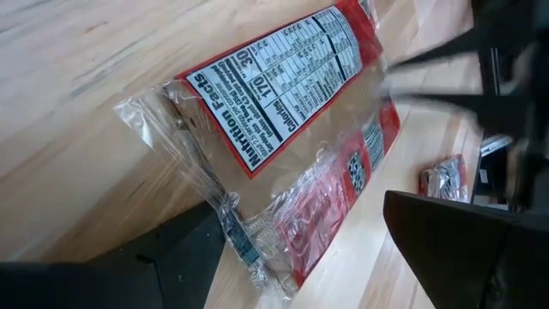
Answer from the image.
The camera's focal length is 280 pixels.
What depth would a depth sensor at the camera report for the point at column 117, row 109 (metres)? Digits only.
0.080
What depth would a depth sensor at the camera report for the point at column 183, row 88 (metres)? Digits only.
0.082
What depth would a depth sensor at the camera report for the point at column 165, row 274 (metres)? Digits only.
0.067
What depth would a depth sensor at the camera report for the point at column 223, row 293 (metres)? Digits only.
0.106
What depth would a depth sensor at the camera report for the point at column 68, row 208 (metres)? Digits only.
0.073
